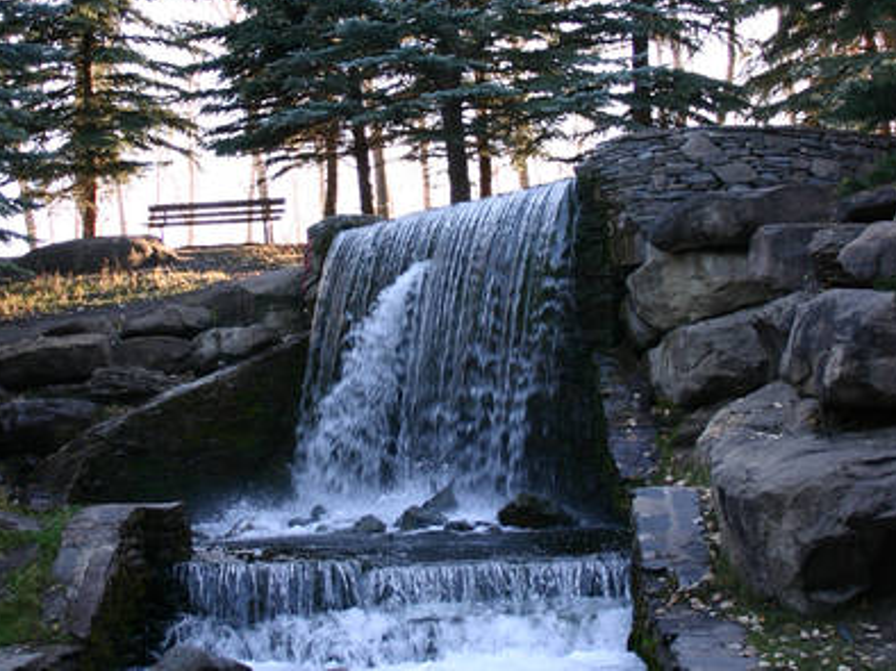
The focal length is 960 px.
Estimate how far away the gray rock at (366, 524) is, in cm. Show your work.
Endpoints: (352, 526), (386, 526)
Physical span ~ 31.2 cm
Span in pixels = 386 - 352 = 34 px
Distance from the camera = focal length * physical span / span in pixels = 960 * 31.2 / 34 = 880.9 cm
